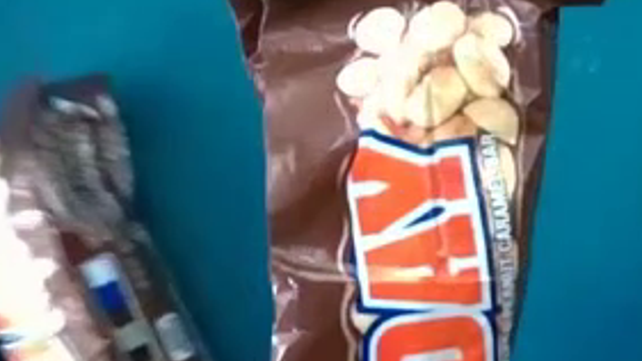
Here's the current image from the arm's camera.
Prompt: How far away does the dark brown candy bar near (430, 298) sit from the point where this was shot (cm)?
Response: 7cm, roughly.

Prompt: What's the difference between how far the spot at pixel (151, 355) is and how far the spot at pixel (526, 209) is from the camera (cm)?
Response: It's 6cm deeper.

Prompt: I need to know if the spot at pixel (595, 250) is closer than 6cm to the camera.
Response: nope

Prompt: Distance from camera to the spot at pixel (556, 259) minus distance to the spot at pixel (359, 222): what is it (cm)?
Response: By about 8cm.

Prompt: Given the spot at pixel (131, 325) and the spot at pixel (311, 103), return the one closer to the camera.
Response: The spot at pixel (311, 103), by the look of it.

Prompt: Next, the distance between the spot at pixel (311, 103) and the spot at pixel (131, 325). Use cm.
Response: My estimate is 8cm.

